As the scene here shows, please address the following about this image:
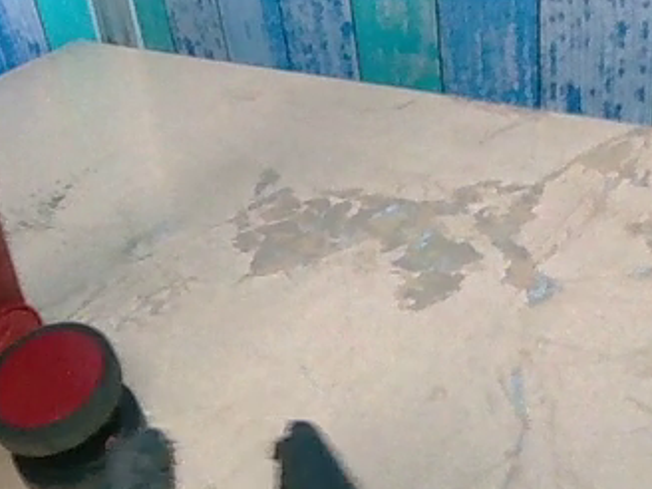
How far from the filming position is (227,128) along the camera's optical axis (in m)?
0.570

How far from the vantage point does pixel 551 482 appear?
29.2 centimetres

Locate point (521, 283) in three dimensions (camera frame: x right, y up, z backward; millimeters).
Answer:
(92, -18, -387)

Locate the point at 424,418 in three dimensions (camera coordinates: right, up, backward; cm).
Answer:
(3.8, -6.9, -32.1)

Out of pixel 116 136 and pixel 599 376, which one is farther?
pixel 116 136

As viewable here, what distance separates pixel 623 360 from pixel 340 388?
0.115 meters

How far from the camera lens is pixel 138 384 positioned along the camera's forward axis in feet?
1.152

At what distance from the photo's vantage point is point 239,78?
25.73 inches

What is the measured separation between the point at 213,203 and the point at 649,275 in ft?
0.796

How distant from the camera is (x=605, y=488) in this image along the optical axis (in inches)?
11.36

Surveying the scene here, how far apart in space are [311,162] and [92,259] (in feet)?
0.518

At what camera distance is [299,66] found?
73.5 cm

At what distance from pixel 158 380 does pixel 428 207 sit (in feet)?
0.613

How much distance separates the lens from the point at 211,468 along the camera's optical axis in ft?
1.009

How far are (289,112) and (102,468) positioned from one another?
34.8 centimetres

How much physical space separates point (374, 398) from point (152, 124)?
34.1 cm

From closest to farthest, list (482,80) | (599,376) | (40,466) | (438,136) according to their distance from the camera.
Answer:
1. (40,466)
2. (599,376)
3. (438,136)
4. (482,80)

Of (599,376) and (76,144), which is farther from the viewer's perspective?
(76,144)

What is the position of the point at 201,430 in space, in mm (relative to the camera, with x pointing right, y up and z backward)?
(-52, -77, -325)

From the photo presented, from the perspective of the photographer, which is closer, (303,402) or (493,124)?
(303,402)

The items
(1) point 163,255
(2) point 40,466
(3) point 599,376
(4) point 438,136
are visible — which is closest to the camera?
(2) point 40,466

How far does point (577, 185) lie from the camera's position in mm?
456

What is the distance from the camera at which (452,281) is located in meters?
0.393
